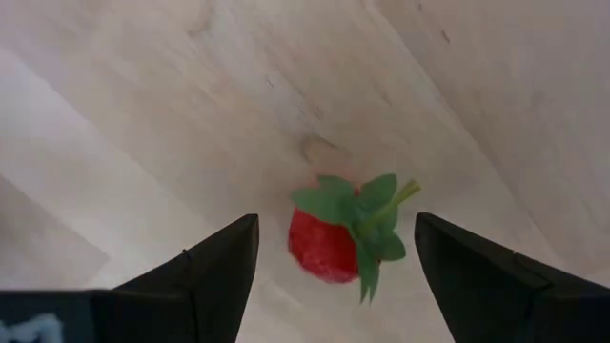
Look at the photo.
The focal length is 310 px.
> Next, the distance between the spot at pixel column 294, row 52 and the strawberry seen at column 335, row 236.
2.2in
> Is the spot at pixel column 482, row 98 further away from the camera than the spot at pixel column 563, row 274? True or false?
true
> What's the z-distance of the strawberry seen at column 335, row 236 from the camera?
3.6in
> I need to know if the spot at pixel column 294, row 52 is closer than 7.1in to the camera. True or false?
true
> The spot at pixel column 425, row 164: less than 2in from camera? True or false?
false
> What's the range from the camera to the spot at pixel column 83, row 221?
4.8in
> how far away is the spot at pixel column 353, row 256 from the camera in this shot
3.6in
